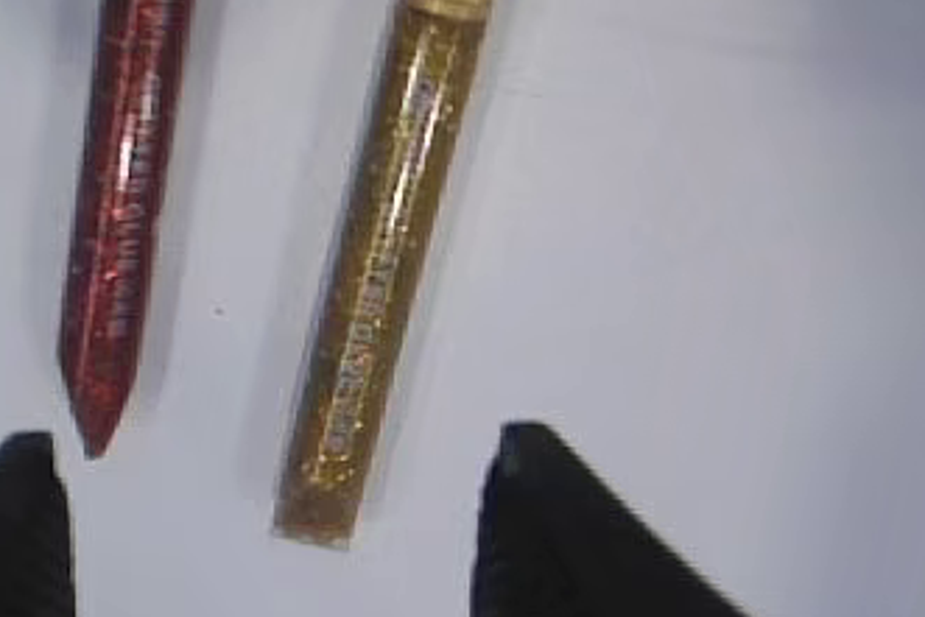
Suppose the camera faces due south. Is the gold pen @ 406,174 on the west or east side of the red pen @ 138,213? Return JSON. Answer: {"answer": "west"}
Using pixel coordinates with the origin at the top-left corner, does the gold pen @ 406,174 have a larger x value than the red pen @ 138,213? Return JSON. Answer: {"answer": "yes"}
